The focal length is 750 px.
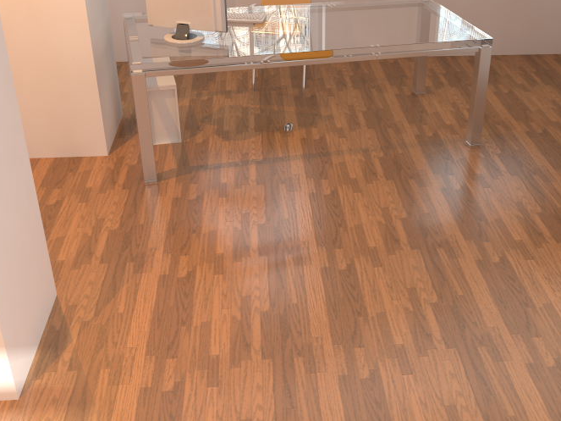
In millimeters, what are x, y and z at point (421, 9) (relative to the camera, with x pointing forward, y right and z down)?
(5266, 1004, -1426)

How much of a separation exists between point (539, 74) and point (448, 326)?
3.68 m

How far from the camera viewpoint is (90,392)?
307 cm

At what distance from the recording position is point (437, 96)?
5.84m

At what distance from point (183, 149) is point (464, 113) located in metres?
2.10

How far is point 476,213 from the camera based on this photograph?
4240 millimetres

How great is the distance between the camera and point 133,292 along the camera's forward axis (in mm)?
3651

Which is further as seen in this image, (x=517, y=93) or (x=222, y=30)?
(x=517, y=93)

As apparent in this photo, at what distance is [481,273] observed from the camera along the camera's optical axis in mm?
3711

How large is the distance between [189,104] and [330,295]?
8.70 feet

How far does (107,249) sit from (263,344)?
3.77 ft

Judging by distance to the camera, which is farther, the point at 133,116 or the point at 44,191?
the point at 133,116

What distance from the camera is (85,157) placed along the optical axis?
196 inches

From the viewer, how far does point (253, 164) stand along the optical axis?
484 centimetres

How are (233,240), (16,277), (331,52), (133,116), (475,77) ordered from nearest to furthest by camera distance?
(16,277), (233,240), (331,52), (475,77), (133,116)

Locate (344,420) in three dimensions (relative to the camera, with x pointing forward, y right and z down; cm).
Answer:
(288, 25, 81)

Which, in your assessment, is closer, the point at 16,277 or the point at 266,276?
the point at 16,277

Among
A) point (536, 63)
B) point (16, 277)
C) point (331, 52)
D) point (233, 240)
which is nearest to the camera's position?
point (16, 277)

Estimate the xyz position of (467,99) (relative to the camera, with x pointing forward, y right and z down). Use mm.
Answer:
(5781, 1465, -869)

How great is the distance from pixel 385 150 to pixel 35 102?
2239 millimetres

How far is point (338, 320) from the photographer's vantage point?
134 inches

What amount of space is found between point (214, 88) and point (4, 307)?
3.43 metres

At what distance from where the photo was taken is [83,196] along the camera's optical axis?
451 cm
